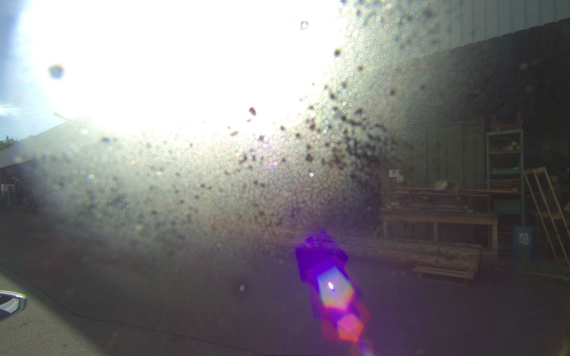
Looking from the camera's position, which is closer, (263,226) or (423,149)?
(423,149)

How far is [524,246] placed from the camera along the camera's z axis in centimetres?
537

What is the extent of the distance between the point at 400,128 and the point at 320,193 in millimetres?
3408

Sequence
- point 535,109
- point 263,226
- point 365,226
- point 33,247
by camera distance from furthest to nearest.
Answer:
1. point 535,109
2. point 263,226
3. point 365,226
4. point 33,247

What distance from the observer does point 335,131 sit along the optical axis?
1532 centimetres

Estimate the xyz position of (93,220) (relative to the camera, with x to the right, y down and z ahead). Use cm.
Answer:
(-917, 169, 1394)

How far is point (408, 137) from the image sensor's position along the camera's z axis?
306 inches

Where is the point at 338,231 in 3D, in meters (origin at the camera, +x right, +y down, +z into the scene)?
(1.74, 1.52, 9.59)

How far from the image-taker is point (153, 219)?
44.4 feet

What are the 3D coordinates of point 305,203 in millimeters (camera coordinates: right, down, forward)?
(643, 615, 9391)

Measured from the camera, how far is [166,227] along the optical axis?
36.5 feet

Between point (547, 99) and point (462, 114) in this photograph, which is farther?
point (462, 114)

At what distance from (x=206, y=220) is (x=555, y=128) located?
679 inches

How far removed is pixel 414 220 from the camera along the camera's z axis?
6271mm

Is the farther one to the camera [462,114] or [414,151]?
[462,114]

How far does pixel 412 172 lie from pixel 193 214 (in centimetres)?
824

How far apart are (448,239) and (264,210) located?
19.2ft

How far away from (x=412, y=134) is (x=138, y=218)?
12.6 meters

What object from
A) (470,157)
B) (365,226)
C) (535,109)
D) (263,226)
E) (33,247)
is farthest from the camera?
(535,109)

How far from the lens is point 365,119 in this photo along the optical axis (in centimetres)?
1489

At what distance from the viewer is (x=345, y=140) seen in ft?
62.8

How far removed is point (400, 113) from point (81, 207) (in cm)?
1626

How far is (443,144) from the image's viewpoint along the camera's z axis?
7234 mm
